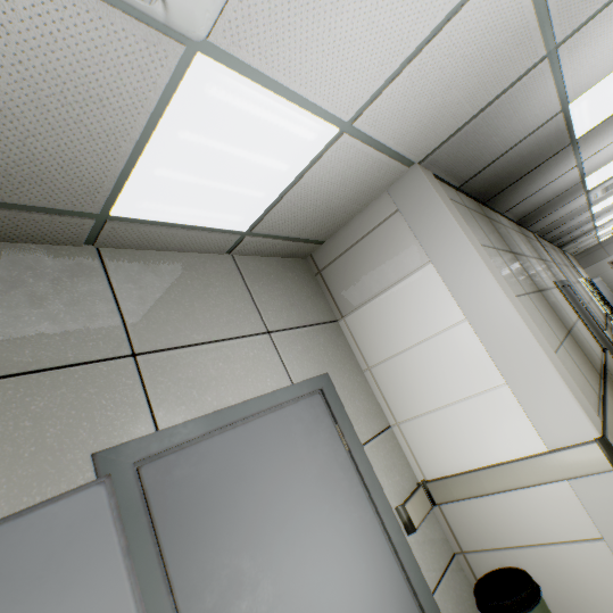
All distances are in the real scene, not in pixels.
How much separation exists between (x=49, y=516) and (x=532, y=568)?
2930 mm

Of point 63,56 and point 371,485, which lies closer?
point 63,56

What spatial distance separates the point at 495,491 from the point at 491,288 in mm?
1406

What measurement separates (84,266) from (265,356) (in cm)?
124

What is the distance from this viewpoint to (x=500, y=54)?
82.2 inches

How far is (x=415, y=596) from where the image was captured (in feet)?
7.78

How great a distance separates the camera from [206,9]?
1.16 meters

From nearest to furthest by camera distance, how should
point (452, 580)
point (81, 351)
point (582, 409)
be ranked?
point (81, 351) → point (582, 409) → point (452, 580)

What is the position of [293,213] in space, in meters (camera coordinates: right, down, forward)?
(-0.10, -0.69, 2.66)

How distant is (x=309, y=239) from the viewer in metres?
3.19

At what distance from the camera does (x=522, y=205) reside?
522cm

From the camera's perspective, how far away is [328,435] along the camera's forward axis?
2.53 m

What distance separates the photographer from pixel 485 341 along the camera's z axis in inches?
102

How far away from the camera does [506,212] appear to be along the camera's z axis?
17.0ft

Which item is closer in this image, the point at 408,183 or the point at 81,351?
the point at 81,351

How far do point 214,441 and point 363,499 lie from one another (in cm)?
116

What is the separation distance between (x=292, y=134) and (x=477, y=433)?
7.80 ft

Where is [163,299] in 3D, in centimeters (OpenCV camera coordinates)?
(-87, -4, 217)

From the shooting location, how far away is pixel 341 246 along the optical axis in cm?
330

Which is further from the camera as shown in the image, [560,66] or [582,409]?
[560,66]

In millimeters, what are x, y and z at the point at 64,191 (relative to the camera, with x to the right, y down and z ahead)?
(-1103, -523, 1595)

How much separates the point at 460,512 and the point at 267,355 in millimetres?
1879

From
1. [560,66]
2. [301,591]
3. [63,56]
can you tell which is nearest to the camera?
[63,56]
